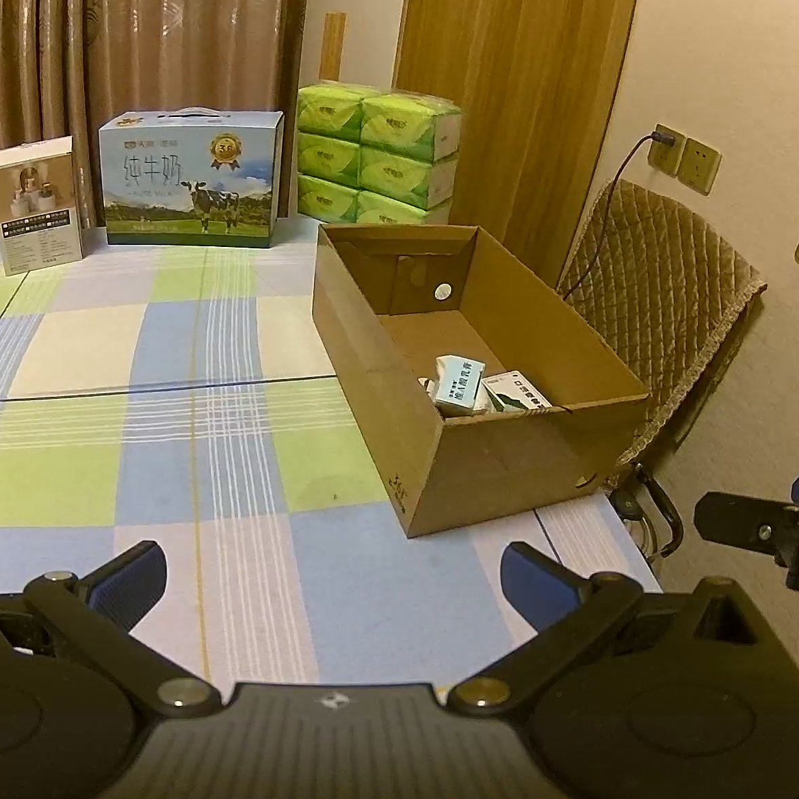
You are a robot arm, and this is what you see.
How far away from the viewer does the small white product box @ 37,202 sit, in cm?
61.7 centimetres.
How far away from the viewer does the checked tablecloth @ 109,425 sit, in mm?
480 millimetres, roughly.
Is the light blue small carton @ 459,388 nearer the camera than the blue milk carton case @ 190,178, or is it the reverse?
Should be the light blue small carton.
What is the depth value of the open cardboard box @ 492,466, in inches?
The open cardboard box @ 492,466 sits about 14.8 inches away.
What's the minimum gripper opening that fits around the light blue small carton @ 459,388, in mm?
31 millimetres wide.
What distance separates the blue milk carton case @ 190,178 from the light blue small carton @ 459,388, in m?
Roughly 0.583 metres in a straight line.
